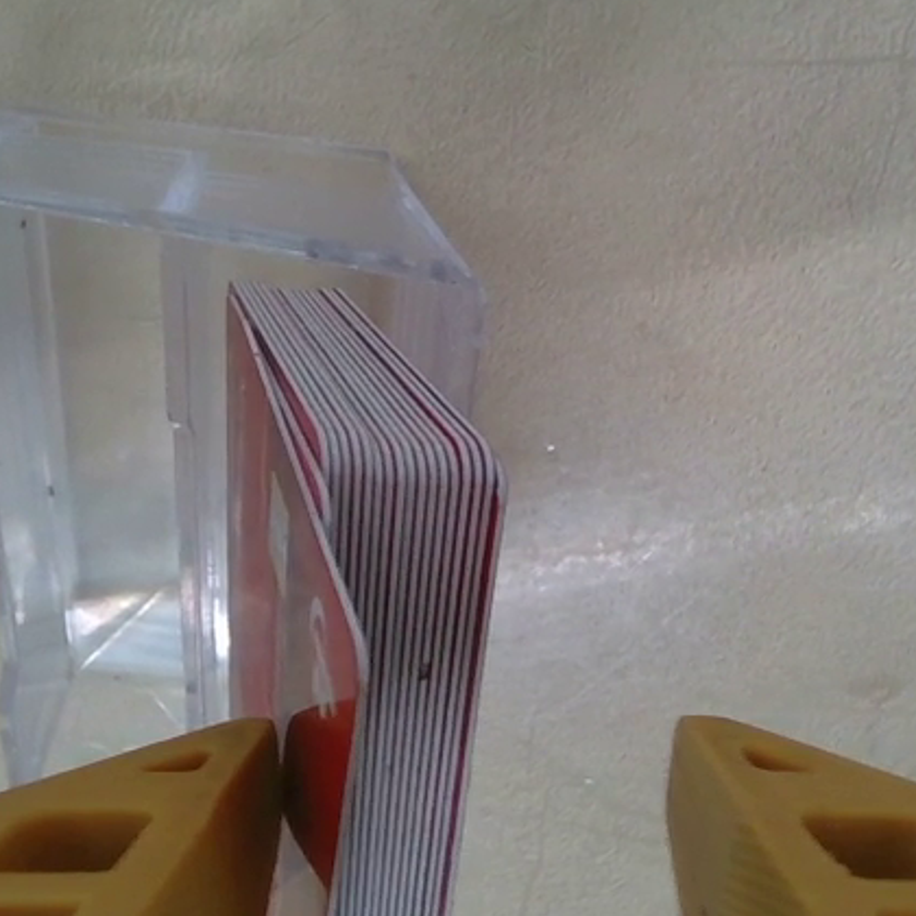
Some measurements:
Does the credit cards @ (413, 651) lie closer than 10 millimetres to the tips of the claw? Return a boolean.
False
